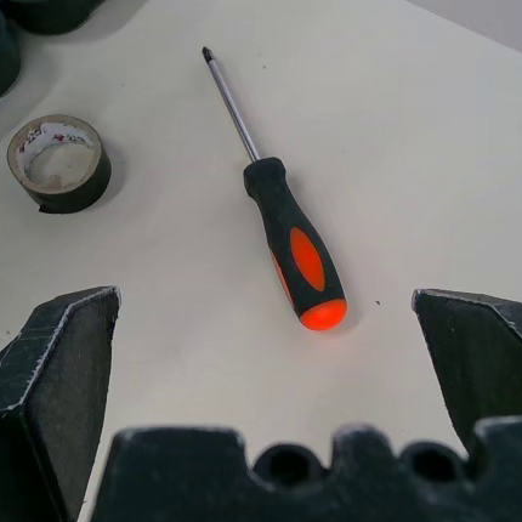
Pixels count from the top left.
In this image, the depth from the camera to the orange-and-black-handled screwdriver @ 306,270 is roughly 0.227 m.
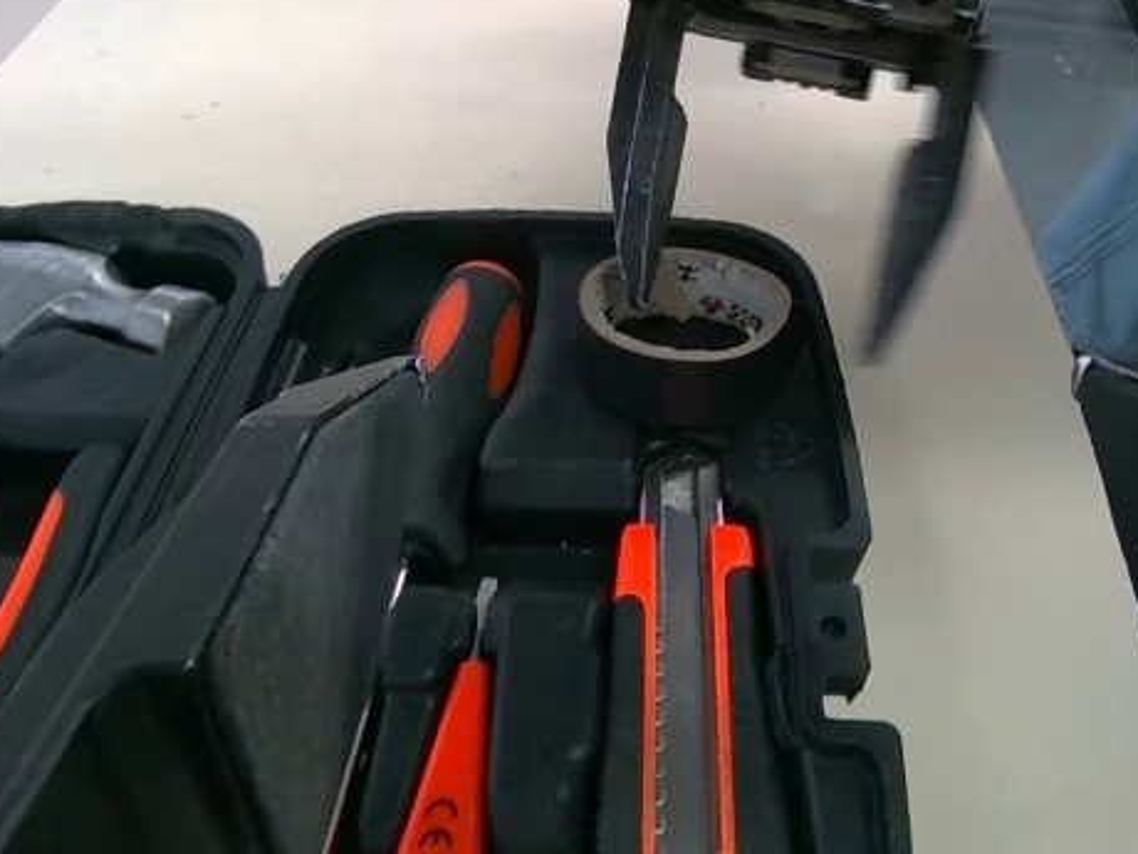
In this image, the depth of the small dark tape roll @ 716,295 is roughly 0.256 m.
